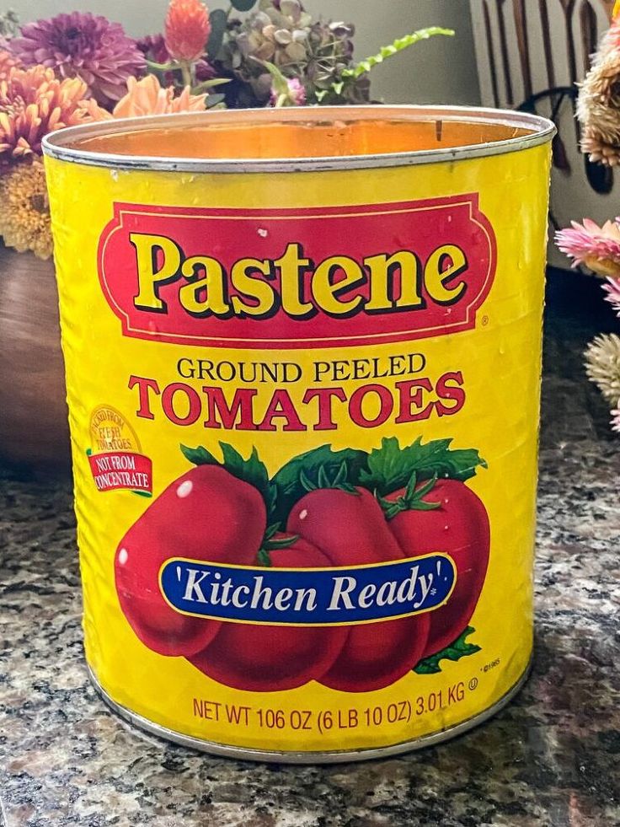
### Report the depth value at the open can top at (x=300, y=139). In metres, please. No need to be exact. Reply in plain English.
The open can top at (x=300, y=139) lies at roughly 0.55 metres from the camera.

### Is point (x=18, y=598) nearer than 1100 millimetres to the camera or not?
yes

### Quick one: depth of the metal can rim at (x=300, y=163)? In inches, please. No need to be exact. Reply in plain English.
The depth of the metal can rim at (x=300, y=163) is 16 inches.

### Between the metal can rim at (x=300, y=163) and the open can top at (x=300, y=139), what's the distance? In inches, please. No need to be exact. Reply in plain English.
The estimated distance from the open can top at (x=300, y=139) to the metal can rim at (x=300, y=163) is 5 inches.

